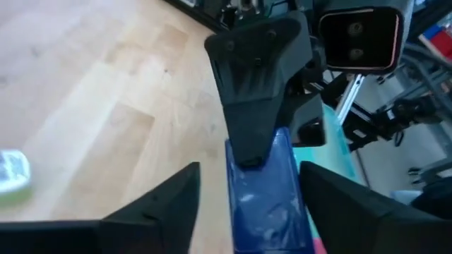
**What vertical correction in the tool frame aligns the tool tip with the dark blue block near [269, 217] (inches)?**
0.6 inches down

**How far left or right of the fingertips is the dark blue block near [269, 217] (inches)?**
0.3 inches right

